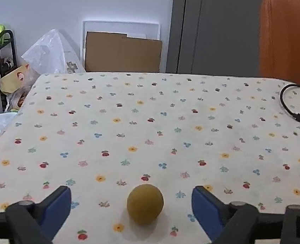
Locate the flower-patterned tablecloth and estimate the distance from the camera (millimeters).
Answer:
[171,119], 294 millimeters

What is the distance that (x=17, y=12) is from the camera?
1399 mm

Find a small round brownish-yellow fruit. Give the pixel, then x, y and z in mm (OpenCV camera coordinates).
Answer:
(145, 204), at (-2, 55, 172)

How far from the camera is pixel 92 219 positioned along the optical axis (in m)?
0.177

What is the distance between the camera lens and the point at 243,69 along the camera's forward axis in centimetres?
164.6

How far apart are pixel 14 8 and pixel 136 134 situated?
1571mm

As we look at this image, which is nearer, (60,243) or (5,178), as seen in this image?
(60,243)

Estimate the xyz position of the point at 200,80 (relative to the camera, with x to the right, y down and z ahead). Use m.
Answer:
(0.075, -0.062, 0.383)

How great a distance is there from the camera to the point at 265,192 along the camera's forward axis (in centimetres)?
21.1

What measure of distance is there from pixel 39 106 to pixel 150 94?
0.139 metres

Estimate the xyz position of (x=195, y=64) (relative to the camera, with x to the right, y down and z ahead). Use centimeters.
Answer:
(28.9, -36.8, 162.7)

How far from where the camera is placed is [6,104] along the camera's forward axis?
141.4cm

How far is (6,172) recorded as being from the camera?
0.201 meters

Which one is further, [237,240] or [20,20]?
[20,20]

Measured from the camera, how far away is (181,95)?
34.0cm

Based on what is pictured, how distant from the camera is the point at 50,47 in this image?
1.339m

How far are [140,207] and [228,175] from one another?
95 millimetres

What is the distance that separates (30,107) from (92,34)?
1279 mm

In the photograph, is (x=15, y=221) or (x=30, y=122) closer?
(x=15, y=221)
